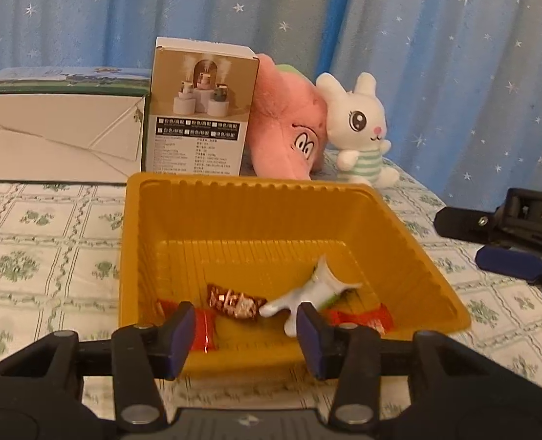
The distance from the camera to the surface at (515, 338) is 34.6 cm.
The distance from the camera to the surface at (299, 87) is 50.8 cm.
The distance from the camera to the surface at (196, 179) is 35.1 cm.
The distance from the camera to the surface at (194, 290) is 31.8 cm.
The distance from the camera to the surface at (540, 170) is 86.6 cm.
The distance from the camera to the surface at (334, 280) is 33.8 cm.
